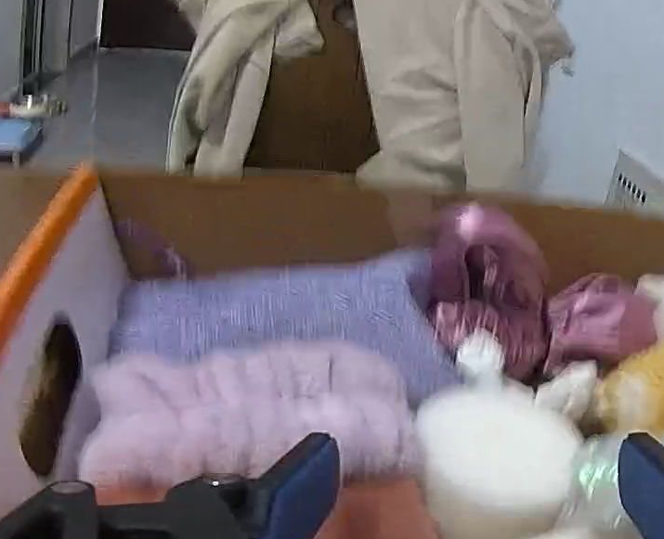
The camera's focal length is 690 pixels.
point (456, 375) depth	25 cm.
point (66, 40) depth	369 cm.
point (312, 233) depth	31 cm.
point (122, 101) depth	333 cm.
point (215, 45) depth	89 cm.
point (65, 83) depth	352 cm.
